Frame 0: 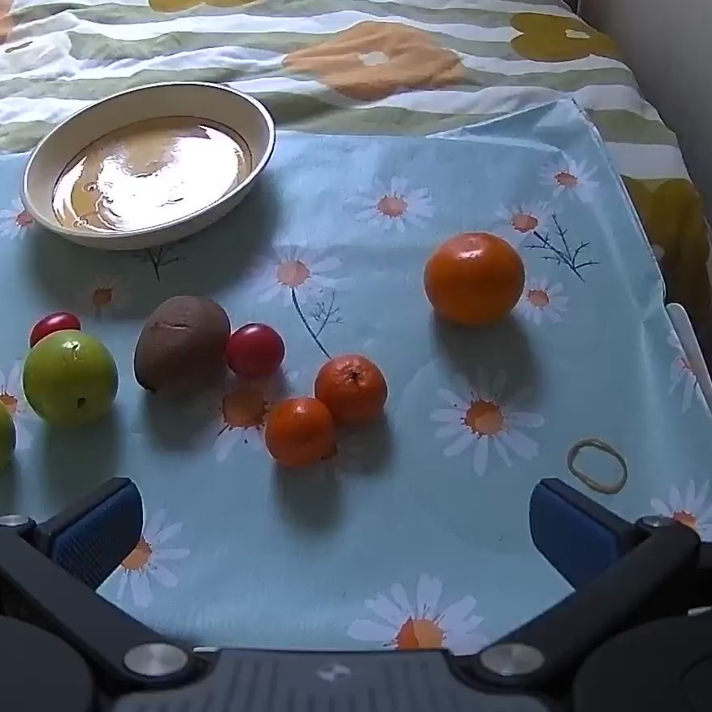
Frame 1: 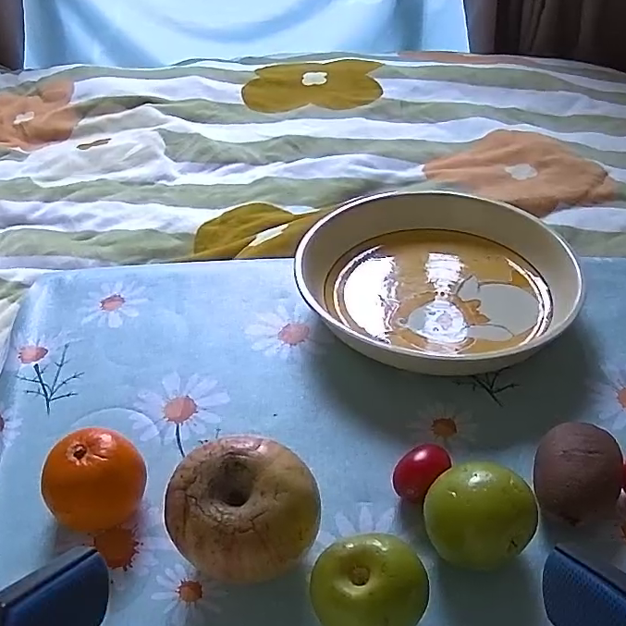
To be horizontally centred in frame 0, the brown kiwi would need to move right.
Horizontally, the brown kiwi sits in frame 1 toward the right.
